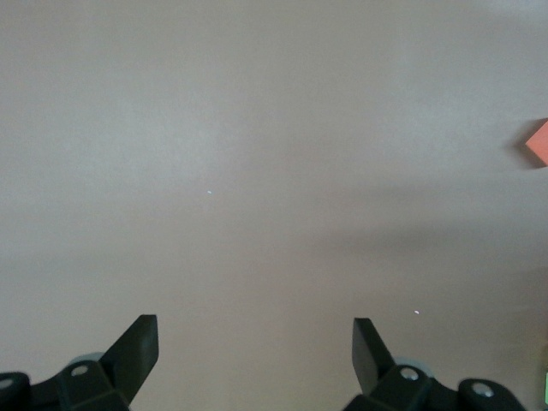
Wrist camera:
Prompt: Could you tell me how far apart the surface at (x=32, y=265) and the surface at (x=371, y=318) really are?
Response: 63.6 cm

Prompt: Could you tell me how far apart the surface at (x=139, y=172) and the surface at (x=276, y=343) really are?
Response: 40.2 cm

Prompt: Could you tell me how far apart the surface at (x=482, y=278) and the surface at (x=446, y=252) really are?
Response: 8.6 cm

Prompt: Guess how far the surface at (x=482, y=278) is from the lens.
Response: 60.1 cm

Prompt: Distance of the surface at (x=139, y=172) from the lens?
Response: 58.4 cm

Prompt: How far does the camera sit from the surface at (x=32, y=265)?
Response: 60.9 cm

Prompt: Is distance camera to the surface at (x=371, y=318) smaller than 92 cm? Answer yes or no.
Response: Yes

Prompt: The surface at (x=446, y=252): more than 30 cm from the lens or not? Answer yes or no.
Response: Yes

